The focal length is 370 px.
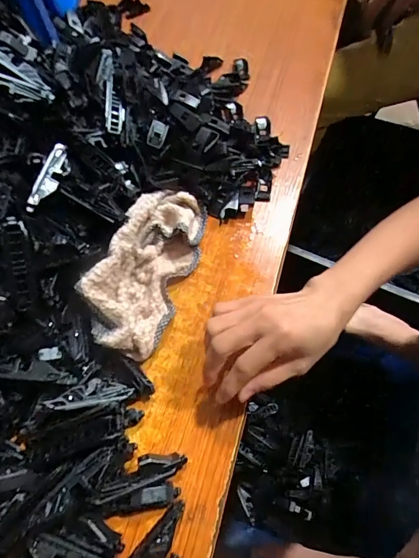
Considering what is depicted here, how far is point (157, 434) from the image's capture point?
12.80 inches

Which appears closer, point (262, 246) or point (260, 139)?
point (262, 246)

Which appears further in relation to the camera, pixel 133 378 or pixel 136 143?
pixel 136 143

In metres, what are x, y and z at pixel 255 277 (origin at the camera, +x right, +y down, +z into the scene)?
(0.047, -0.001, 0.387)

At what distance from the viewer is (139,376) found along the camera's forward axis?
0.336 meters

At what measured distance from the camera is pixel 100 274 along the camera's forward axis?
33.2 cm

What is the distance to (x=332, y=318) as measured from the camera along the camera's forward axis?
30.3 centimetres

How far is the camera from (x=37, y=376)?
0.304 m

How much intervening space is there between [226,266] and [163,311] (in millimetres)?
83

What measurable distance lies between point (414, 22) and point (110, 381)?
829mm

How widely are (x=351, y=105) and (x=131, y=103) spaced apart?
548mm

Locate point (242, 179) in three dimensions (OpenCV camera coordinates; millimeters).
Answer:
(39, -115, 430)

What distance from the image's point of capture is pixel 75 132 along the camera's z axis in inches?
15.28

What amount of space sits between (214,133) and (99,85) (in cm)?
14.7

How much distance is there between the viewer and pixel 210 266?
1.298ft

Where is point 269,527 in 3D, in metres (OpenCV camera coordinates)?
(0.119, 0.489, 0.731)

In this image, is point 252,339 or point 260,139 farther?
point 260,139

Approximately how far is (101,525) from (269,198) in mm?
349

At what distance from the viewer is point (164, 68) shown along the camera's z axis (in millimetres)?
498

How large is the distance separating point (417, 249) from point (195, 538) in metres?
0.319

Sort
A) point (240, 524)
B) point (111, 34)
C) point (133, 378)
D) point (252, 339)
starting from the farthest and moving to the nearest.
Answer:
point (240, 524) → point (111, 34) → point (133, 378) → point (252, 339)

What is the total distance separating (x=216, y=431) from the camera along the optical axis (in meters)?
0.322

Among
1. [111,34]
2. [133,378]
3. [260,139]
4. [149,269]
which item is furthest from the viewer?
[111,34]
